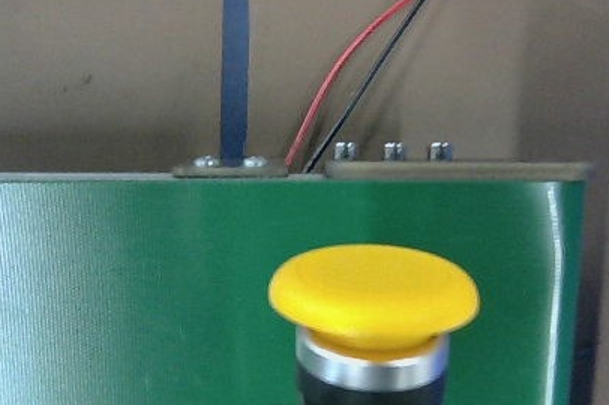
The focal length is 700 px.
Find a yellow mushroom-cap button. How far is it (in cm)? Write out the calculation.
Pixel: (369, 297)
Edges: (269, 298), (477, 298)
Apparent size = 477 - 269 = 208 px
Actual size ≈ 4.4 cm
Depth = focal length × actual size / apparent size = 700 × 4.4 / 208 = 14.8 cm
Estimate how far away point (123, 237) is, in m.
0.205
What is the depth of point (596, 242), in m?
0.282
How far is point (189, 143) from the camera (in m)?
0.269
